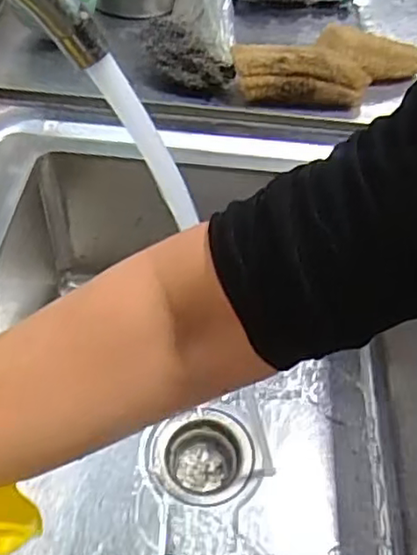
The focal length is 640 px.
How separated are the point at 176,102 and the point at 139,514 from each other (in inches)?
17.74

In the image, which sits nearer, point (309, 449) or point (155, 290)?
point (155, 290)

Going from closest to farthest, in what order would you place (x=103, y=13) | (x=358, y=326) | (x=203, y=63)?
(x=358, y=326) → (x=203, y=63) → (x=103, y=13)

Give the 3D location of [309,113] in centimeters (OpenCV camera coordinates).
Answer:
(11.7, -19.1, 72.7)

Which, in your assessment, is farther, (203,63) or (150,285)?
(203,63)

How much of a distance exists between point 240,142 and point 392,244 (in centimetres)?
48.4

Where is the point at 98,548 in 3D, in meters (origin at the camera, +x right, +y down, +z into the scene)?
(-0.107, 0.266, 0.650)

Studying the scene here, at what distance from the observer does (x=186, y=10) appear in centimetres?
85.7

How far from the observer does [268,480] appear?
701mm

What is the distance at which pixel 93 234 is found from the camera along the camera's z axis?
81.6 centimetres

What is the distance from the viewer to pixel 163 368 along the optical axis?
0.29 metres

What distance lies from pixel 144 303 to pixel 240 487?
18.44 inches

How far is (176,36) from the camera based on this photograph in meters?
0.74

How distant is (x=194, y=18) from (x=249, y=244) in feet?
2.26

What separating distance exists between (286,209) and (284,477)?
0.51 metres

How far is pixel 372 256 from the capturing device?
0.837ft

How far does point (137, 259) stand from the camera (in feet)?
0.98

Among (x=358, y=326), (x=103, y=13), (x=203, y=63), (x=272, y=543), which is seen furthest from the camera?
(x=103, y=13)

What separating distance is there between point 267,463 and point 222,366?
1.488 feet

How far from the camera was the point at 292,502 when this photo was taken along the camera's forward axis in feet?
2.26

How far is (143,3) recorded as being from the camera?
2.744 feet

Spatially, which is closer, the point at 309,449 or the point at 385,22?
the point at 309,449

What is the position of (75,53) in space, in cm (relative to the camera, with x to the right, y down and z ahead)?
(-6.6, -11.1, 31.3)
